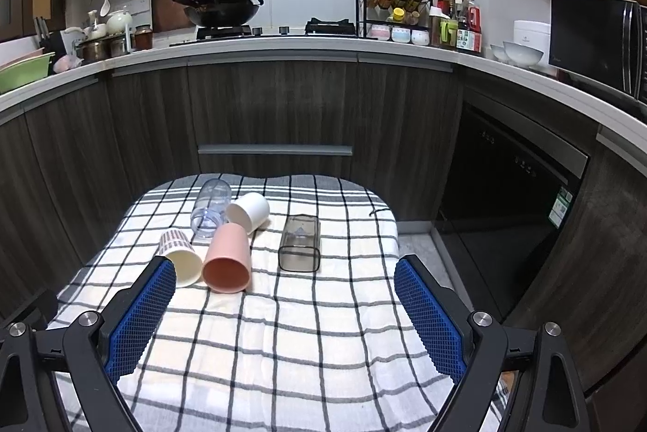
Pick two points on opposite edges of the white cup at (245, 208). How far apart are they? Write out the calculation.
Physical size ≈ 6.4 cm
Edges: (237, 199), (260, 224)
Apparent size = sqrt((260 - 237)^2 + (224 - 199)^2) = 34 px
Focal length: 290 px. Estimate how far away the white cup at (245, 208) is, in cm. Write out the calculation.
Distance from the camera = focal length * physical size / apparent size = 290 * 6.4 / 34 = 54.6 cm
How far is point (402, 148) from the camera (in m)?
1.023
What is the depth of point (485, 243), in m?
0.727
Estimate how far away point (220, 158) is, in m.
1.096
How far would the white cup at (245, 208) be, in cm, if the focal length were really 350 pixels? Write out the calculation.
Distance from the camera = focal length * physical size / apparent size = 350 * 6.4 / 34 = 65.9 cm
